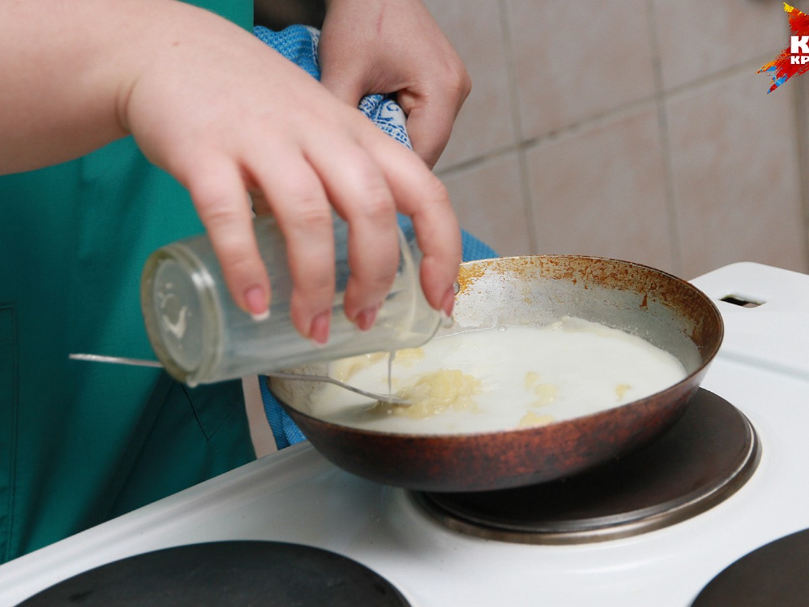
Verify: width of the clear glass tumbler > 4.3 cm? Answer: yes
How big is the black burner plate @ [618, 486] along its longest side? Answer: 16 cm
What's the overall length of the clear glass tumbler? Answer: 14 cm
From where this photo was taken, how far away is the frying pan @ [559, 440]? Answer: 63 cm
